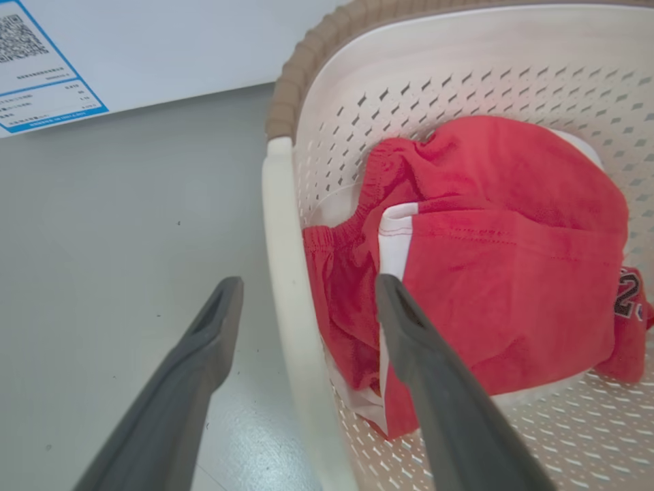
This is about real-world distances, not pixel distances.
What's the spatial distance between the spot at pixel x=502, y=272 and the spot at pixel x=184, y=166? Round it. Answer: Just about 22 cm.
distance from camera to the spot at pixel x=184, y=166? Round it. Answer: 25 cm or so.
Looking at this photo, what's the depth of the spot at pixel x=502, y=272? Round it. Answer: 18 cm, roughly.
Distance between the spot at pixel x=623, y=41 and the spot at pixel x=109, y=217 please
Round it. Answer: About 33 cm.
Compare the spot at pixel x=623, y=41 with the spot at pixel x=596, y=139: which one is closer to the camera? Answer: The closer one is the spot at pixel x=623, y=41.
